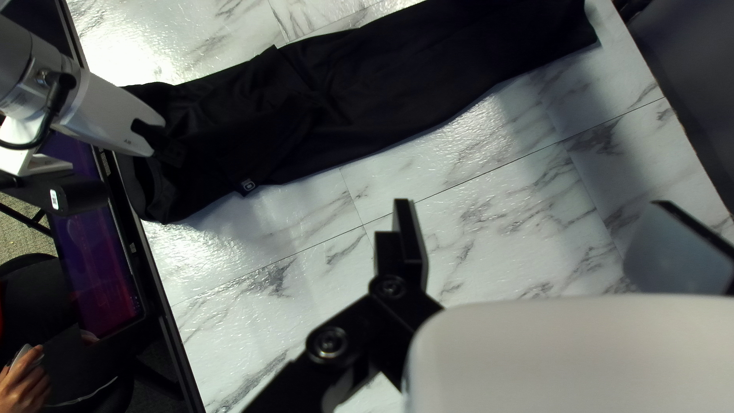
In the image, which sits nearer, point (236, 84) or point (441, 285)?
point (441, 285)

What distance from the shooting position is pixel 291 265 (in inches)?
22.89

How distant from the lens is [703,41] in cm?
50.4

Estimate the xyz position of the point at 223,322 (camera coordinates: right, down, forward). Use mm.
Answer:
(-190, 164, 579)

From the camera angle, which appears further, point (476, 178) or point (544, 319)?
point (476, 178)

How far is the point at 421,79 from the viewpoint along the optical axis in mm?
586

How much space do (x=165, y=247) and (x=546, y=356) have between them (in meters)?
0.617

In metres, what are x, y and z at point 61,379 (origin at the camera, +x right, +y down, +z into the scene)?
(-0.610, 0.355, 0.836)

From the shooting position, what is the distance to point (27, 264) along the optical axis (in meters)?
0.998

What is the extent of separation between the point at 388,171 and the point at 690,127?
42.3 cm

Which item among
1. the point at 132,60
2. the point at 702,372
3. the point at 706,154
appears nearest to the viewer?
the point at 702,372

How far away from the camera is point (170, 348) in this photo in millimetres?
584

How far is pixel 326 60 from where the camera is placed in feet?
1.961

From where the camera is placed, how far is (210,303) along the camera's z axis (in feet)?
1.914

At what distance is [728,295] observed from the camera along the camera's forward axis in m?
0.108

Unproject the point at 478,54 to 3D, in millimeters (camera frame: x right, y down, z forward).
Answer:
(178, -222, 580)

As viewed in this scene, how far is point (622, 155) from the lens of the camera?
56.1 centimetres

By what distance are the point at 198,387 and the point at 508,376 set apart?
1.986 ft

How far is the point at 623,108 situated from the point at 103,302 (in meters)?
0.821

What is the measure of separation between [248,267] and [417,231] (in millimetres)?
500

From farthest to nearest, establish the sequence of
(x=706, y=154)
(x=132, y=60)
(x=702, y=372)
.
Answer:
(x=132, y=60), (x=706, y=154), (x=702, y=372)

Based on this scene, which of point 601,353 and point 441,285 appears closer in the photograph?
point 601,353

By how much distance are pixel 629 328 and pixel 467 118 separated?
0.547 metres
